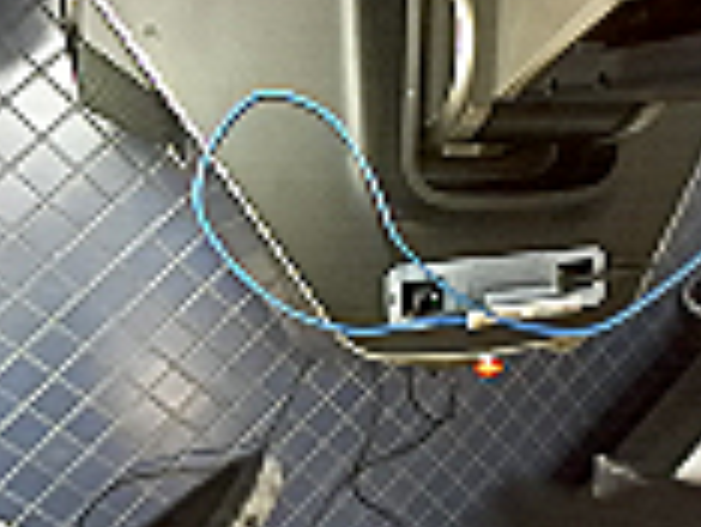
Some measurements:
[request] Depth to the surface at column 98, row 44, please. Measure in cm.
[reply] approximately 36.1 centimetres
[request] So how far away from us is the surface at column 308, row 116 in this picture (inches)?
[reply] approximately 15.7 inches
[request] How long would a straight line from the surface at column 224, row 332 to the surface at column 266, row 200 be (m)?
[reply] approximately 0.398 metres
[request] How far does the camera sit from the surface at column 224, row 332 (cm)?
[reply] approximately 74.7 centimetres
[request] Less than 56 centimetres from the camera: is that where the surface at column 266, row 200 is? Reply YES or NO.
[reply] YES
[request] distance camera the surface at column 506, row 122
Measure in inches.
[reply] approximately 15.0 inches
